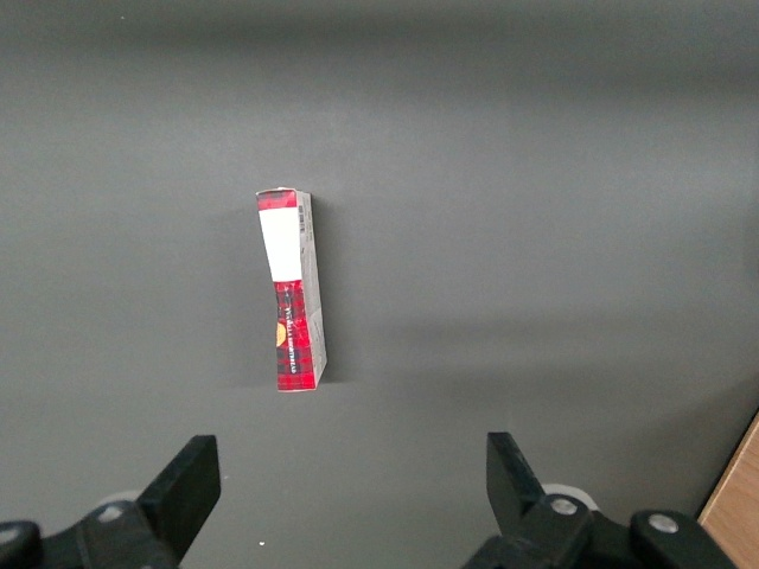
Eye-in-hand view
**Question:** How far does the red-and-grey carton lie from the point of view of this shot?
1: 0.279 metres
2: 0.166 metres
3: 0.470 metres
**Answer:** 3

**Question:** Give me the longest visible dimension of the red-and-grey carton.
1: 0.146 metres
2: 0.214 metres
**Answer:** 2

